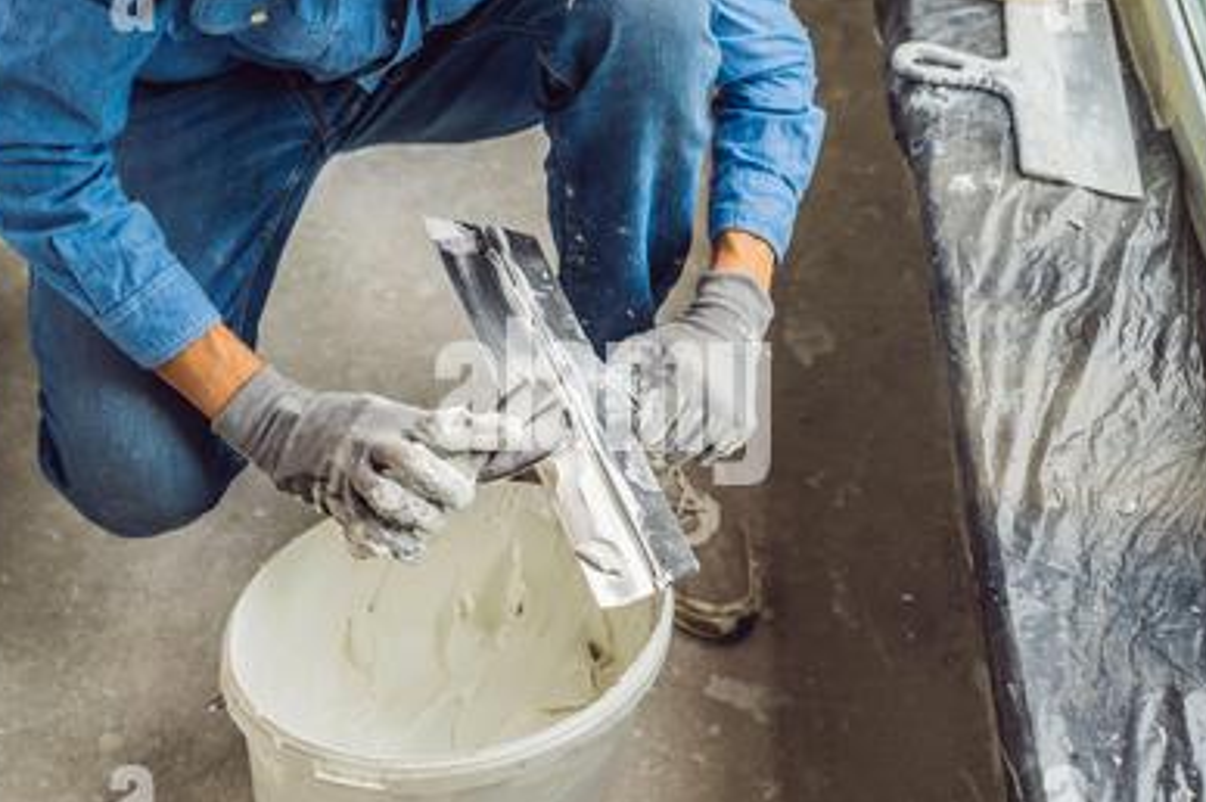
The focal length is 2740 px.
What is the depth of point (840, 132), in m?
2.66
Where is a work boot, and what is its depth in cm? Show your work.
Pixel: (716, 554)
Opposite edges: (697, 467), (728, 641)
Size in pixels = √((728 − 697)² + (641 − 467)²) = 177 px
Physical size ≈ 14.3 cm
Depth = focal length × physical size / size in pixels = 2740 × 14.3 / 177 = 221.4 cm
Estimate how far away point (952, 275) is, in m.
2.13
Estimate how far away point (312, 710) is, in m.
2.00
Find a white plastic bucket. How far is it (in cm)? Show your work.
Pixel: (421, 763)
Opposite edges: (243, 732), (663, 660)
Size in pixels = √((663 − 243)² + (732 − 660)²) = 426 px
Physical size ≈ 30.3 cm
Depth = focal length × physical size / size in pixels = 2740 × 30.3 / 426 = 194.9 cm
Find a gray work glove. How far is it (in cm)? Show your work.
Pixel: (365, 458)
Opposite edges: (216, 421), (474, 483)
Size in pixels = √((474 − 216)² + (483 − 421)²) = 265 px
Physical size ≈ 18.0 cm
Depth = focal length × physical size / size in pixels = 2740 × 18.0 / 265 = 186.1 cm
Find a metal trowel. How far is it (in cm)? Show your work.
Pixel: (573, 387)
Opposite edges: (470, 225), (654, 595)
Size in pixels = √((654 − 470)² + (595 − 225)²) = 413 px
Physical size ≈ 28.7 cm
Depth = focal length × physical size / size in pixels = 2740 × 28.7 / 413 = 190.4 cm
